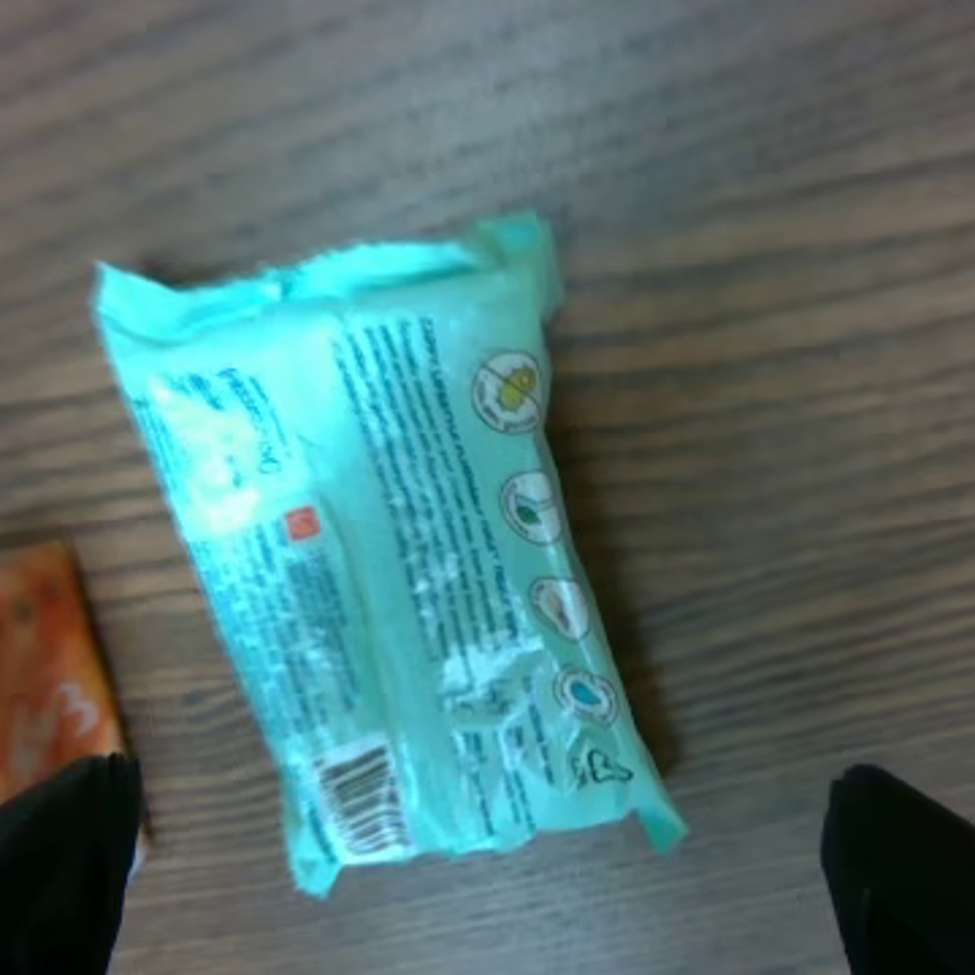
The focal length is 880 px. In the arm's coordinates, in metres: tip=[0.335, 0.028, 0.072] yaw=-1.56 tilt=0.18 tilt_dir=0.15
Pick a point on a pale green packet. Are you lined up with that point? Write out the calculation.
Pale green packet: pixel (334, 380)
Going straight down, the gripper lands at: (495, 607)
Gap right in the picture ≈ -0.026 m
Gap up in the picture ≈ 0.039 m
Picture right, in the arm's axes = (cos(yaw), sin(yaw)) = (cos(-1.56), sin(-1.56)) = (0.011, -1.000)
Picture up, in the arm's axes = (-sin(yaw), cos(yaw)) = (1.000, 0.011)
Move = gap right * picture right + gap up * picture up = -0.026 * (0.011, -1.000) + 0.039 * (1.000, 0.011) = (0.039, 0.026) m
Goal = tip + move = (0.335, 0.028) + (0.039, 0.026) = (0.374, 0.054) m
Distance to move = sqrt(0.039^2 + 0.026^2) = 0.047 m
Lined up (within 0.02 m)? 0.047 >= 0.02, so no
